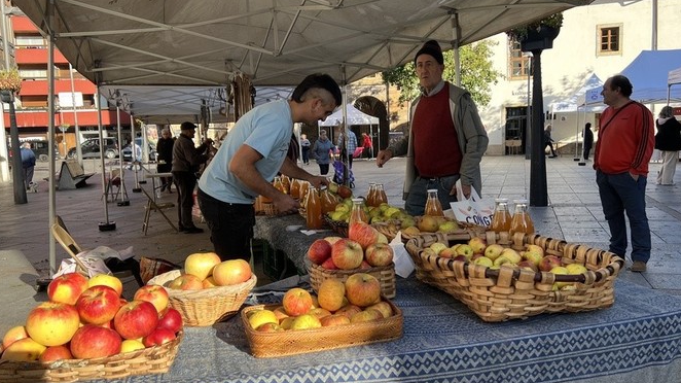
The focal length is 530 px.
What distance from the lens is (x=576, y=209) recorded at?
343 inches

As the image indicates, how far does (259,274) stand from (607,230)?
4.57 metres

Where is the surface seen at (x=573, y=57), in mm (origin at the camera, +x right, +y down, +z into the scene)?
(12362, -7119, 27576)

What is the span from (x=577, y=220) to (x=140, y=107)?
11.0 meters

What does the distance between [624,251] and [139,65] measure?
19.8ft

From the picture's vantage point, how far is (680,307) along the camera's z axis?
181 centimetres

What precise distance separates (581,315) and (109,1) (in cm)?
461

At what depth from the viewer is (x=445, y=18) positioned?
5447mm

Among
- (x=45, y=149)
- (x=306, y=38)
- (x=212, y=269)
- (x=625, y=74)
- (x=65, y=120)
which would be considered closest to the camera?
(x=212, y=269)

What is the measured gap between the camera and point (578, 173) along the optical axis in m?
15.9

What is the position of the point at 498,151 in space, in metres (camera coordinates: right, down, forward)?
(8.95, -2.24, 29.56)

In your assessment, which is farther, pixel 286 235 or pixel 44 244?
pixel 44 244

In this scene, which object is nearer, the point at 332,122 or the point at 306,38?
the point at 306,38

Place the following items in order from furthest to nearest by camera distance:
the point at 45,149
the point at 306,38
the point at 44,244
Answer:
the point at 45,149
the point at 44,244
the point at 306,38

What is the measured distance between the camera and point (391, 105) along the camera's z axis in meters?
32.0

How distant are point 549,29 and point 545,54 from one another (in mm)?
20881

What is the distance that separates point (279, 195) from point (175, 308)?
994 millimetres

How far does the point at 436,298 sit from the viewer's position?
2.03m

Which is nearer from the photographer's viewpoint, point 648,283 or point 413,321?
point 413,321

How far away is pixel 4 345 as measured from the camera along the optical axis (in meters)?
1.52

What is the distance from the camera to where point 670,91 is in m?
14.2

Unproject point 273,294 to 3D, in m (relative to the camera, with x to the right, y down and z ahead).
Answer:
(-0.28, 0.42, 2.16)

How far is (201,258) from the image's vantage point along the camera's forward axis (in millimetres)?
2032
